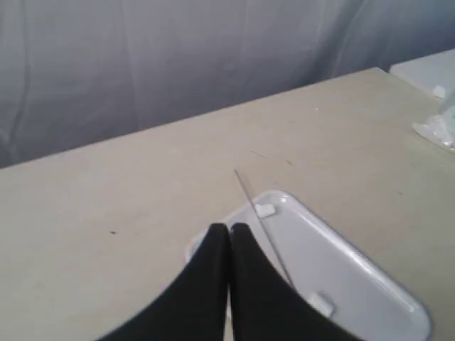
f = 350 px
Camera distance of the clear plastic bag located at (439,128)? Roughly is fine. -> 686 mm
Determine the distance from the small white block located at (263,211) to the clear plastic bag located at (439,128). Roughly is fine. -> 418 mm
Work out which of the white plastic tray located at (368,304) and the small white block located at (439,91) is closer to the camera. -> the white plastic tray
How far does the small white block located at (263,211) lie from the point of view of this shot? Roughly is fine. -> 517 mm
